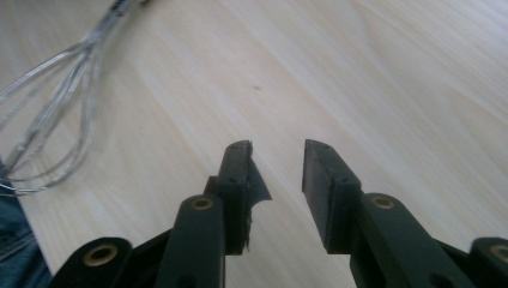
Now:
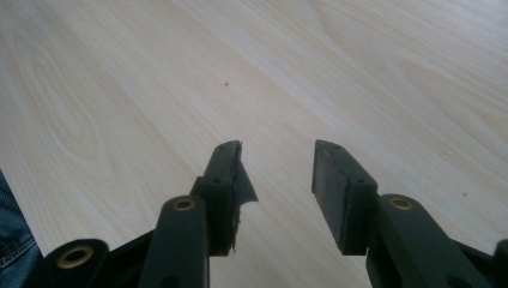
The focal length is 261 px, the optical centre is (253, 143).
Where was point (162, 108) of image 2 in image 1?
[181, 102]
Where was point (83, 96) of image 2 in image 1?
[92, 76]
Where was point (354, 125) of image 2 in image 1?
[387, 149]
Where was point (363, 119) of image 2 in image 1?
[398, 144]
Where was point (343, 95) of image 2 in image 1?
[379, 115]
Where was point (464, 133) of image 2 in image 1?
[502, 173]
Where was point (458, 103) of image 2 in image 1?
[500, 140]
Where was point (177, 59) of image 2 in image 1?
[201, 48]
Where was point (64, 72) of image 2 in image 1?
[70, 45]
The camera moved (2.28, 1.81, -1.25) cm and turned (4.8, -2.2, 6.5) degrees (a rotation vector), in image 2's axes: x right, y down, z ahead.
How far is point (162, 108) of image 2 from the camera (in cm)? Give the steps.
Match in image 1: (181, 102)
Lens distortion: small
Without the rotation = (181, 102) rotated by (-4.8, 2.2, -6.5) degrees = (189, 132)
Disparity in x = 189 - 162 = 27 px
Pixels from centre = 189 - 253 = -64 px
Depth = (focal length · move right - pixels from centre · move ahead) / disparity = (261 · 2.28 - (-64) · (-1.25)) / 27 = (595.08 - 80) / 27 = 515.08 / 27 = 19.1 cm
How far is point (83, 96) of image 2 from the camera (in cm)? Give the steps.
Match in image 1: (92, 76)
Lens distortion: small
Without the rotation = (92, 76) rotated by (-4.8, 2.2, -6.5) degrees = (103, 117)
Disparity in y = 117 - 96 = 21 px
Pixels from centre = 117 - 143 = -26 px
Depth = (focal length · move down - pixels from centre · move ahead) / disparity = (261 · 1.81 - (-26) · (-1.25)) / 21 = (472.41 - 32.5) / 21 = 439.91 / 21 = 20.9 cm
